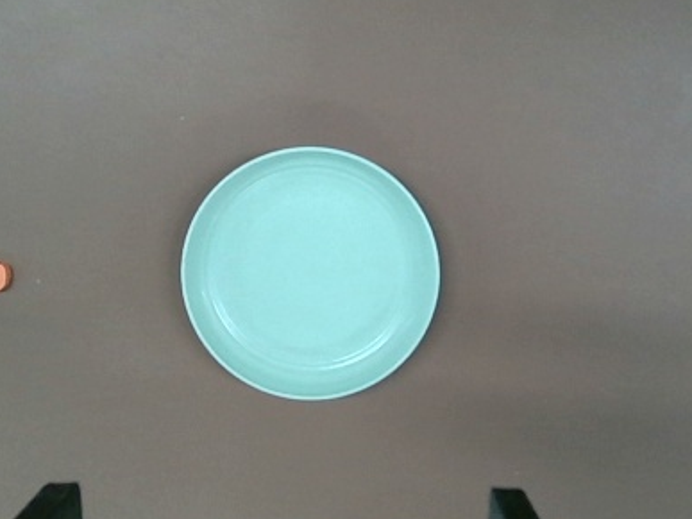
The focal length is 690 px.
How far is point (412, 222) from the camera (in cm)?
53.3
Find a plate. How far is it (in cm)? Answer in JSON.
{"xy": [310, 258], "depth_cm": 55.1}
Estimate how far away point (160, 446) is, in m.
0.590
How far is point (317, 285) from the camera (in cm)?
55.5
